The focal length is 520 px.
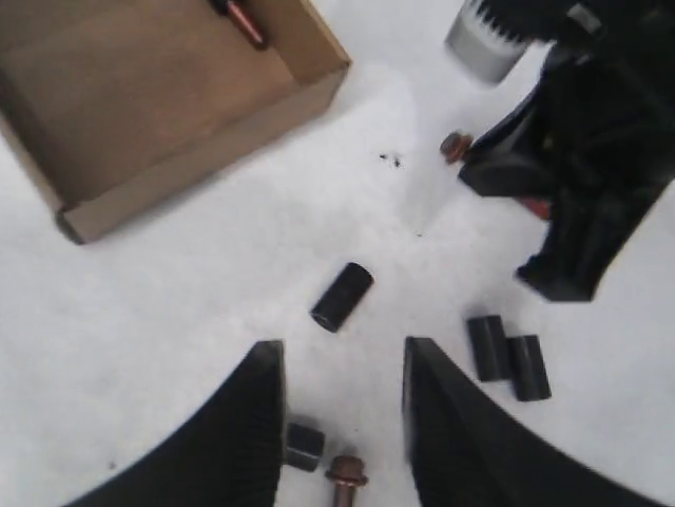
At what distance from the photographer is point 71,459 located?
0.747ft

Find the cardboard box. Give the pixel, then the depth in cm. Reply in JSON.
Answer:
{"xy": [211, 148], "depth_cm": 24.2}

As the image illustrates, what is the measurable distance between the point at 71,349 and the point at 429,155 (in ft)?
0.71

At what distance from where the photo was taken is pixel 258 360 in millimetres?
103

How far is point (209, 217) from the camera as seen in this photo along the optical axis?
0.892ft

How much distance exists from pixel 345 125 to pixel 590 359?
0.653 ft

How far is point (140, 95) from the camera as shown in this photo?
278 millimetres

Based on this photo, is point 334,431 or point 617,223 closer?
point 617,223

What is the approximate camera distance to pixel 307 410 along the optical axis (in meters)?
0.26

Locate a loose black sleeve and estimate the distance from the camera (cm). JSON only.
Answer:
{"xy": [341, 297], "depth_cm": 26.6}

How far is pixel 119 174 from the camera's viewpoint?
26.4 cm

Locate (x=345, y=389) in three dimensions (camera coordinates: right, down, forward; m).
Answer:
(0.004, 0.081, 0.266)

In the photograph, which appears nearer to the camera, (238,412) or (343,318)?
(238,412)

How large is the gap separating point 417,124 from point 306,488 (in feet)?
0.69

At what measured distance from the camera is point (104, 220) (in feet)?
0.78

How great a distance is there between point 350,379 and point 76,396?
0.13m

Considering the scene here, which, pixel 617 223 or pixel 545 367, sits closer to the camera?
pixel 617 223

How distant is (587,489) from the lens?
0.204 feet

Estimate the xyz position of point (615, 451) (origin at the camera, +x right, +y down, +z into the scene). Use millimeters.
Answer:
(156, 125, 297)
